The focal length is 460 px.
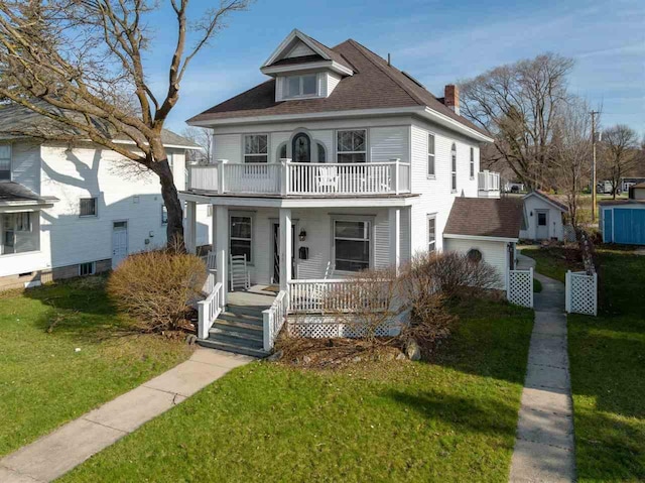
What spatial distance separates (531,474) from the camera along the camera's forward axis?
6.59 m

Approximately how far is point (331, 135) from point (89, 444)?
10.8 meters

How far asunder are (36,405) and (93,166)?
15773 mm

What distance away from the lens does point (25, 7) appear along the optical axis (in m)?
13.3

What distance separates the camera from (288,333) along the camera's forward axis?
11.7 m

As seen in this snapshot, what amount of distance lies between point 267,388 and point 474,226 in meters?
10.9

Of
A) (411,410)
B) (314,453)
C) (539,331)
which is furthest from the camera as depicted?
(539,331)

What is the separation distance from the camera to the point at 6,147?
2036 centimetres

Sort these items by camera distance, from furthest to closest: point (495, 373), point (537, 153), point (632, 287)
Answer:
point (537, 153), point (632, 287), point (495, 373)

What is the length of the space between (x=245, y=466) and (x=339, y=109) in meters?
10.6

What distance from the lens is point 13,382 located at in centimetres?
973

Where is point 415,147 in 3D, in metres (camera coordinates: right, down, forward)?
(2.92, -2.93, 14.55)

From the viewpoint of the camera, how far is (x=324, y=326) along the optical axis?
12.1 m

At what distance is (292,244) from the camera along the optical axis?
15578 mm

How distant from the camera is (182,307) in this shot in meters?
12.8

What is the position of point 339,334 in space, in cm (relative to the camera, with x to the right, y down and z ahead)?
(43, 240, 1204)

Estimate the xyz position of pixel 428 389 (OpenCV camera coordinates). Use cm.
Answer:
(214, 298, 937)

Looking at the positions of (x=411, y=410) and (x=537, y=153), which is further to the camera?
(x=537, y=153)

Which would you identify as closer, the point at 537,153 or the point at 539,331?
the point at 539,331

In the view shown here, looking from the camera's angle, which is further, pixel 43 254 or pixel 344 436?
pixel 43 254

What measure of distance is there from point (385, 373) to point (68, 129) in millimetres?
17614

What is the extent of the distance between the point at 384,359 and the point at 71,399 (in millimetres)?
6612

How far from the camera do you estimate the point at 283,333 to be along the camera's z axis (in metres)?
11.7
